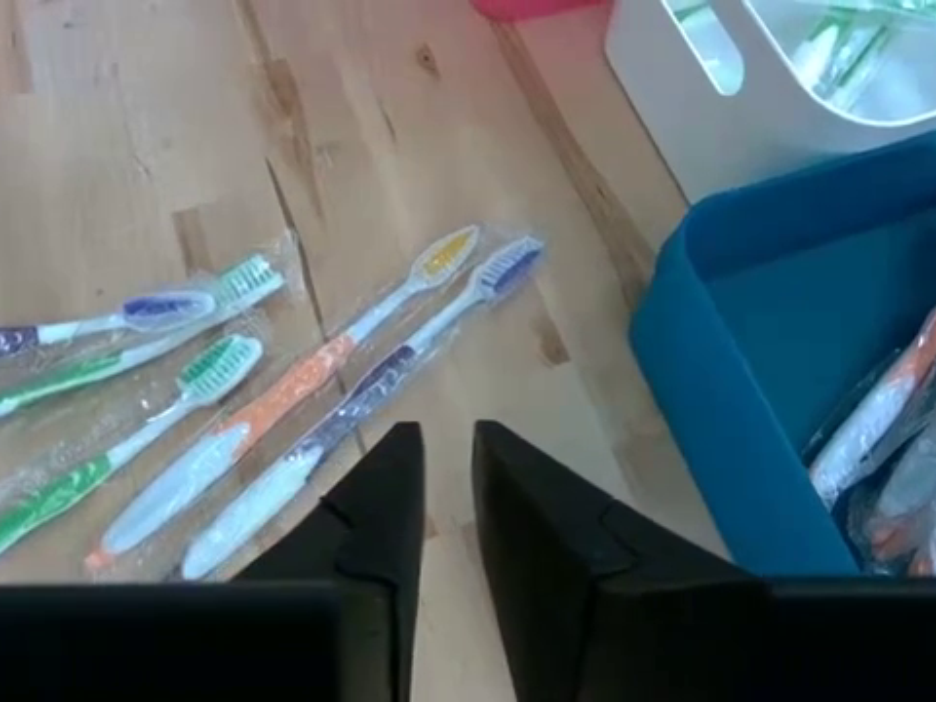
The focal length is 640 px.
(1) To approach the green-and-white toothbrush located at (215,373) from its side facing toward the gripper, should you come in from the left or right, in the camera's view?
Solution: right
(2) Is it false that the green-and-white toothbrush located at (215,373) sits right of the photo's centre?
Solution: yes
(3) If this photo were flipped left to right, which half would the part of the teal bin located at (808,266) appear in, right or left?
Solution: left
